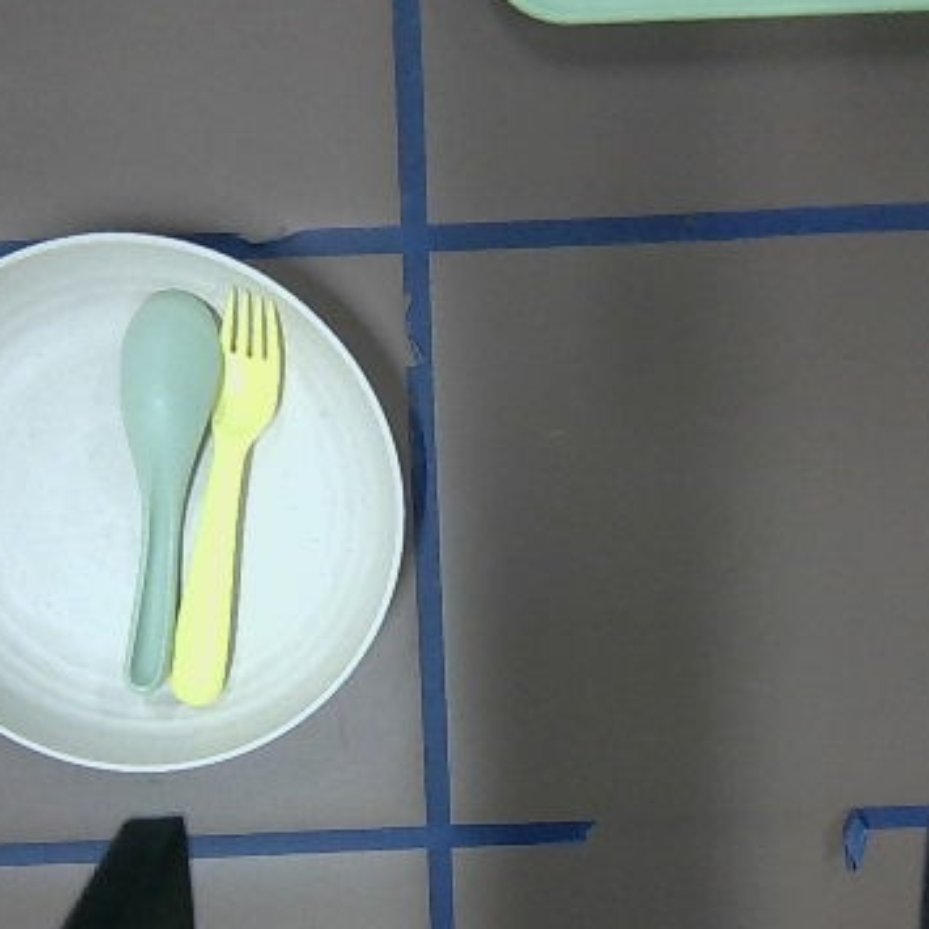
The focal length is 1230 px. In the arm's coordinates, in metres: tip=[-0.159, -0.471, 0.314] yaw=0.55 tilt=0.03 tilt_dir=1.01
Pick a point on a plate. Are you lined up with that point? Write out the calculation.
Plate: at (1, 511)
Going straight down, the gripper lands at: (492, 490)
Error right in the picture: about -0.189 m
Error up in the picture: about -0.005 m
Picture right, in the arm's axes = (cos(yaw), sin(yaw)) = (cos(0.55), sin(0.55)) = (0.853, 0.523)
Picture up, in the arm's axes = (-sin(yaw), cos(yaw)) = (-0.523, 0.853)
Move = error right * picture right + error up * picture up = -0.189 * (0.853, 0.523) + (-0.005) * (-0.523, 0.853) = (-0.159, -0.103) m
New position = tip + move = (-0.159, -0.471) + (-0.159, -0.103) = (-0.318, -0.574) m
Length of the move = sqrt((-0.159)^2 + (-0.103)^2) = 0.189 m
Lined up (within 0.02 m)? 0.189 >= 0.02, so no
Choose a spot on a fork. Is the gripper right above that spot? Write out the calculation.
Fork: at (249, 331)
Going straight down, the gripper lands at: (492, 490)
Error right in the picture: about -0.088 m
Error up in the picture: about 0.062 m
Picture right, in the arm's axes = (cos(yaw), sin(yaw)) = (cos(0.55), sin(0.55)) = (0.853, 0.523)
Picture up, in the arm's axes = (-sin(yaw), cos(yaw)) = (-0.523, 0.853)
Move = error right * picture right + error up * picture up = -0.088 * (0.853, 0.523) + 0.062 * (-0.523, 0.853) = (-0.107, 0.007) m
New position = tip + move = (-0.159, -0.471) + (-0.107, 0.007) = (-0.266, -0.464) m
Length of the move = sqrt((-0.107)^2 + 0.007^2) = 0.107 m
Lined up (within 0.02 m)? 0.107 >= 0.02, so no
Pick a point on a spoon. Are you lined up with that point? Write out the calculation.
Spoon: at (168, 354)
Going straight down, the gripper lands at: (492, 490)
Error right in the picture: about -0.117 m
Error up in the picture: about 0.054 m
Picture right, in the arm's axes = (cos(yaw), sin(yaw)) = (cos(0.55), sin(0.55)) = (0.853, 0.523)
Picture up, in the arm's axes = (-sin(yaw), cos(yaw)) = (-0.523, 0.853)
Move = error right * picture right + error up * picture up = -0.117 * (0.853, 0.523) + 0.054 * (-0.523, 0.853) = (-0.128, -0.015) m
New position = tip + move = (-0.159, -0.471) + (-0.128, -0.015) = (-0.287, -0.486) m
Length of the move = sqrt((-0.128)^2 + (-0.015)^2) = 0.129 m
Lined up (within 0.02 m)? 0.129 >= 0.02, so no
